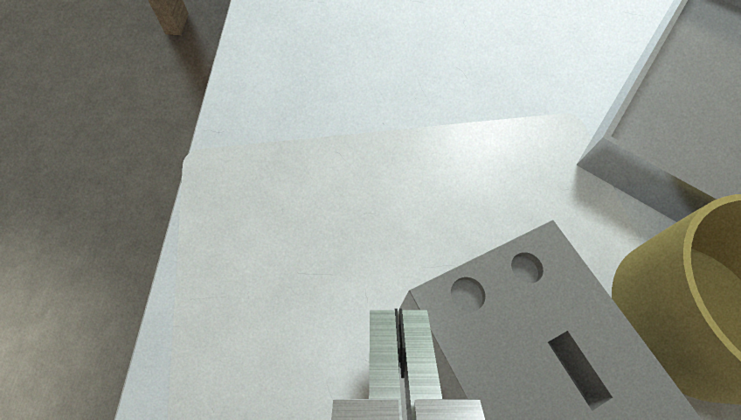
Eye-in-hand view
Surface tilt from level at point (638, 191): 90 degrees
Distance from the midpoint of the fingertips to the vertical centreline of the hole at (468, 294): 6.0 centimeters
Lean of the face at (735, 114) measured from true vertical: 90 degrees
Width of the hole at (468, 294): 2.2 centimeters
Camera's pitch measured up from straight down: 26 degrees
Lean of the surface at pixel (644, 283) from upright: 3 degrees
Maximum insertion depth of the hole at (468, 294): 0.6 centimeters
